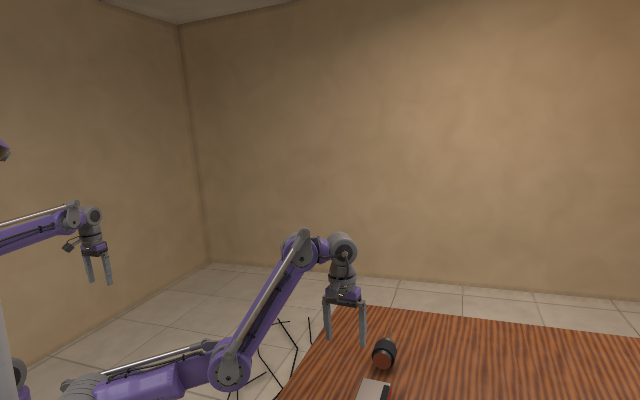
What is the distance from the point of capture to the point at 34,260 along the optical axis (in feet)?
9.08

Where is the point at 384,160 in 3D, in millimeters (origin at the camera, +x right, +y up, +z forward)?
(639, 391, 3589)

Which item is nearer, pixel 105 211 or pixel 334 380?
pixel 334 380

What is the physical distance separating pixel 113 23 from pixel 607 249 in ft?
15.82

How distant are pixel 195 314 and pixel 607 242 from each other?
3664mm

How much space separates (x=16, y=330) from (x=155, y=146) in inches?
78.31

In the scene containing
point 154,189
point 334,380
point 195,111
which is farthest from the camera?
point 195,111

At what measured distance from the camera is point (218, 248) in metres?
4.58

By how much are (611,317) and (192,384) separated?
10.957 feet

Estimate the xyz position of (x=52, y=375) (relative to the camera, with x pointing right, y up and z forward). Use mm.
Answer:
(-1935, -1269, 2622)

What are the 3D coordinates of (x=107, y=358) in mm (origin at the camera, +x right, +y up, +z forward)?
(-1630, -1216, 2781)

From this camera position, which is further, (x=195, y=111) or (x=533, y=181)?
(x=195, y=111)

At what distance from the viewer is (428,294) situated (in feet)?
11.32

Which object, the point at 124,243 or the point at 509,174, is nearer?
the point at 509,174

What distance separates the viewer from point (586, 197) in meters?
3.05

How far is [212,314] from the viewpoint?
10.963 feet

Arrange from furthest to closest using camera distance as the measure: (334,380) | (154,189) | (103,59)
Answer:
(154,189) → (103,59) → (334,380)

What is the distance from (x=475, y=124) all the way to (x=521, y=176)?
607 mm

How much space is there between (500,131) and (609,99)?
2.595 feet

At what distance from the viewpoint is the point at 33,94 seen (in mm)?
2743

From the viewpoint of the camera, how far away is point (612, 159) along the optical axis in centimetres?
292.6

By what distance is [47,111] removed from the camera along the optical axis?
9.310 feet

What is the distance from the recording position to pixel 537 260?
10.782 ft
